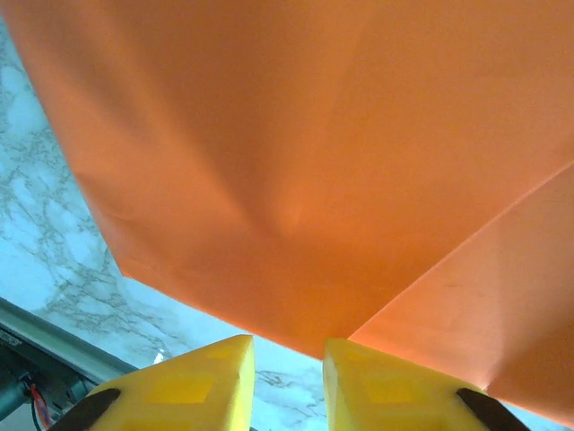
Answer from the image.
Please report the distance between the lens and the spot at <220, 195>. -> Approx. 11.7 cm.
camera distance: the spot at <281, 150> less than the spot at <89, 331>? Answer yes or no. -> Yes.
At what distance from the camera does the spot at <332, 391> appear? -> Approx. 7.6 cm.
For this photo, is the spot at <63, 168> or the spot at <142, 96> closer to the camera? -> The spot at <142, 96>.
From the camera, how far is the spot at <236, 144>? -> Approx. 10.6 cm.
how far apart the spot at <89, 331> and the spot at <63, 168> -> Approx. 12.0 cm.
